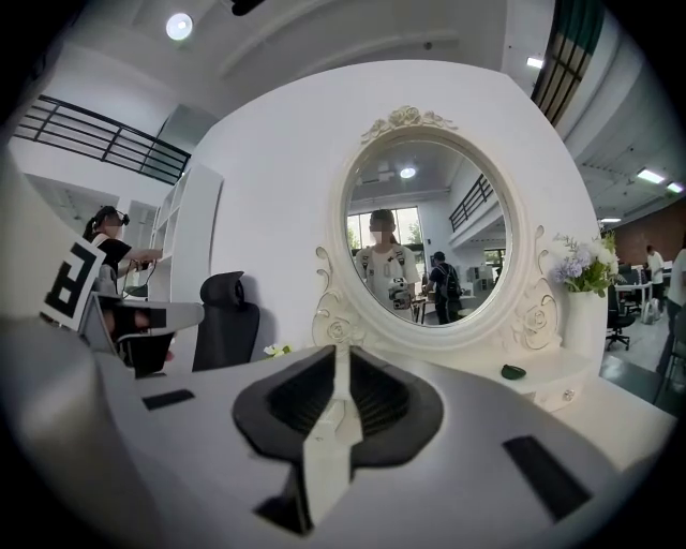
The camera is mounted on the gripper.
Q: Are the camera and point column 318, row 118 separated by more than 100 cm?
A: nope
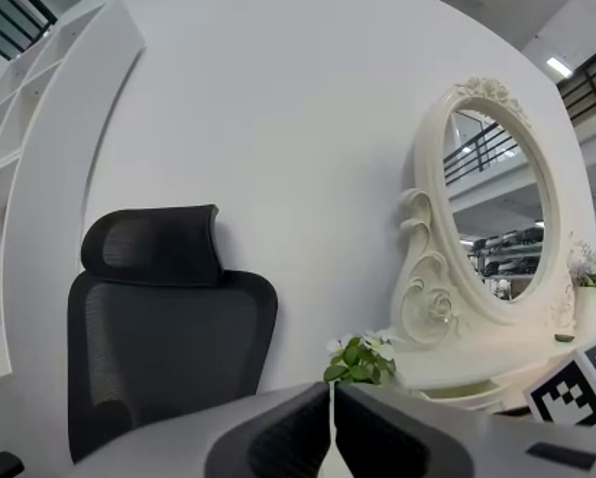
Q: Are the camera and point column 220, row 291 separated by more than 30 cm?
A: yep
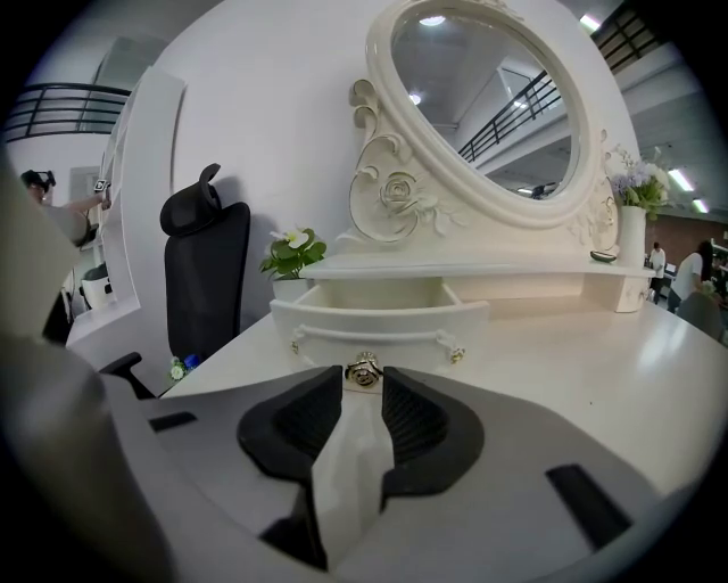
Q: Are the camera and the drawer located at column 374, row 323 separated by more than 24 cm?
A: nope
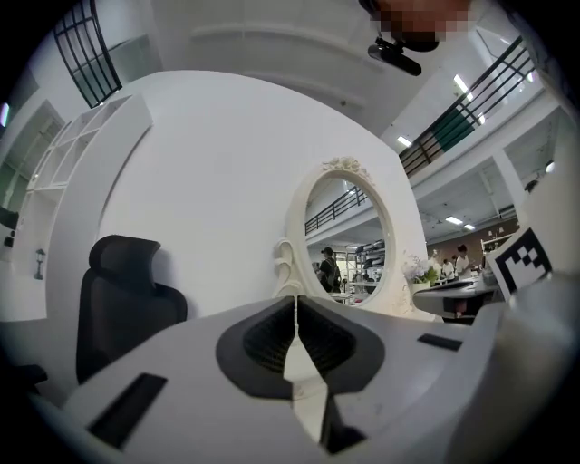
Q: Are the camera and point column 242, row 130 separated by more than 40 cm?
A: yep
